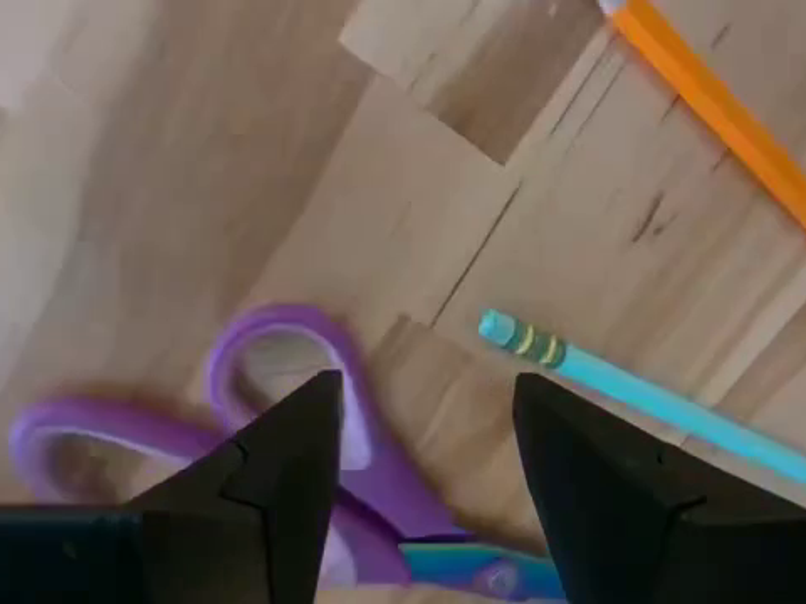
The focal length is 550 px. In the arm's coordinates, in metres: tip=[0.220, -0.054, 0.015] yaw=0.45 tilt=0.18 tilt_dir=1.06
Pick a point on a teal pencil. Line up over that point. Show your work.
Teal pencil: pixel (509, 334)
Going straight down, the gripper lands at: (418, 366)
Gap right in the image ≈ 0.021 m
Gap up in the image ≈ 0.007 m
Image right, in the arm's axes = (cos(yaw), sin(yaw)) = (cos(0.45), sin(0.45)) = (0.900, 0.435)
Image up, in the arm's axes = (-sin(yaw), cos(yaw)) = (-0.435, 0.900)
Move = gap right × image right + gap up × image up = 0.021 × (0.900, 0.435) + 0.007 × (-0.435, 0.900) = (0.016, 0.015) m
Goal = tip + move = (0.220, -0.054) + (0.016, 0.015) = (0.236, -0.039) m
Distance to move = √(0.016² + 0.015²) = 0.022 m
Lined up to begin with (within 0.02 m)? 0.022 ≥ 0.02, so no
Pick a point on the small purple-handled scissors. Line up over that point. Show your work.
Small purple-handled scissors: pixel (397, 544)
Going straight down, the gripper lands at: (418, 366)
Gap right in the image ≈ -0.006 m
Gap up in the image ≈ -0.046 m
Image right, in the arm's axes = (cos(yaw), sin(yaw)) = (cos(0.45), sin(0.45)) = (0.900, 0.435)
Image up, in the arm's axes = (-sin(yaw), cos(yaw)) = (-0.435, 0.900)
Move = gap right × image right + gap up × image up = -0.006 × (0.900, 0.435) + (-0.046) × (-0.435, 0.900) = (0.015, -0.044) m
Goal = tip + move = (0.220, -0.054) + (0.015, -0.044) = (0.235, -0.098) m
Distance to move = √(0.015² + (-0.044)²) = 0.046 m
Lined up to begin with (within 0.02 m)? 0.046 ≥ 0.02, so no
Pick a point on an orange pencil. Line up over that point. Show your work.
Orange pencil: pixel (643, 26)
Going straight down, the gripper lands at: (418, 366)
Gap right in the image ≈ 0.046 m
Gap up in the image ≈ 0.075 m
Image right, in the arm's axes = (cos(yaw), sin(yaw)) = (cos(0.45), sin(0.45)) = (0.900, 0.435)
Image up, in the arm's axes = (-sin(yaw), cos(yaw)) = (-0.435, 0.900)
Move = gap right × image right + gap up × image up = 0.046 × (0.900, 0.435) + 0.075 × (-0.435, 0.900) = (0.009, 0.088) m
Goal = tip + move = (0.220, -0.054) + (0.009, 0.088) = (0.229, 0.034) m
Distance to move = √(0.009² + 0.088²) = 0.088 m
Lined up to begin with (within 0.02 m)? 0.088 ≥ 0.02, so no
